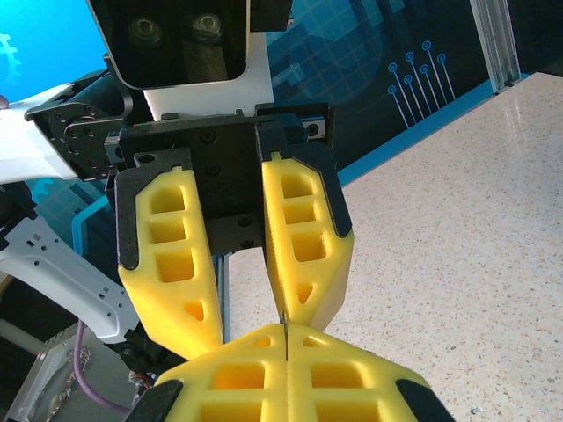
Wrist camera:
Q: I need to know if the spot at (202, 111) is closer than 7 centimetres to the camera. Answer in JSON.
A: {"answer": false}
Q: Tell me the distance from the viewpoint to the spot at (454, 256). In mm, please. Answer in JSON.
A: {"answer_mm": 451}
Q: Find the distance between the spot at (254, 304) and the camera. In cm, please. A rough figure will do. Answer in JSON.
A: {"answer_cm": 60}
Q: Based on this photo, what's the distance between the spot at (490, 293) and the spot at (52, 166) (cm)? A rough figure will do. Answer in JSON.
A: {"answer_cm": 45}
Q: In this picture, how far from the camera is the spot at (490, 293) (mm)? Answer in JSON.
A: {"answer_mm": 392}
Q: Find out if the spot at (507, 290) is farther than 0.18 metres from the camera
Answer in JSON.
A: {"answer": true}
